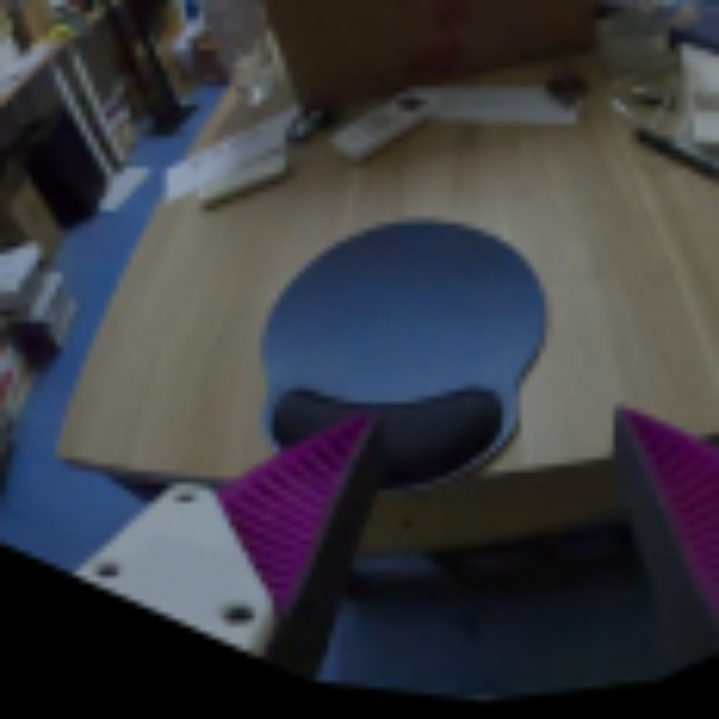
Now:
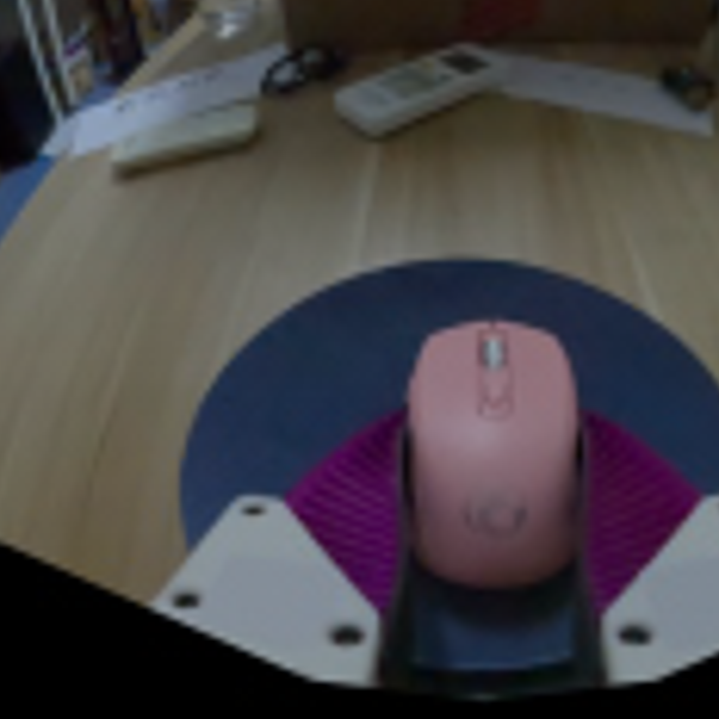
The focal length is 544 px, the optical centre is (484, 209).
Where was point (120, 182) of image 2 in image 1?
[206, 213]
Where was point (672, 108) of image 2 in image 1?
[551, 107]
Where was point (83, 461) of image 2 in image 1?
[207, 354]
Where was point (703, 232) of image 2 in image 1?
[548, 188]
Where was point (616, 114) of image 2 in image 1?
[510, 120]
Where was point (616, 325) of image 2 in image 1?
[479, 245]
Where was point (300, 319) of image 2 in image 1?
[319, 264]
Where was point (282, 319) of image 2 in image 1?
[310, 265]
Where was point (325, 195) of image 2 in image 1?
[330, 200]
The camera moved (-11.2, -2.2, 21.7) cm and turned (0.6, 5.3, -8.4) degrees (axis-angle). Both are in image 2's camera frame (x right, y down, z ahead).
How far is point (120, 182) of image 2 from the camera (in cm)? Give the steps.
Match in image 1: (206, 213)
Lens distortion: too large to triangulate
Depth by eye ≈ 32.3 cm
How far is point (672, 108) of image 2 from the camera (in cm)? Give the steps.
Match in image 1: (551, 107)
Lens distortion: too large to triangulate
Depth by eye ≈ 40.5 cm
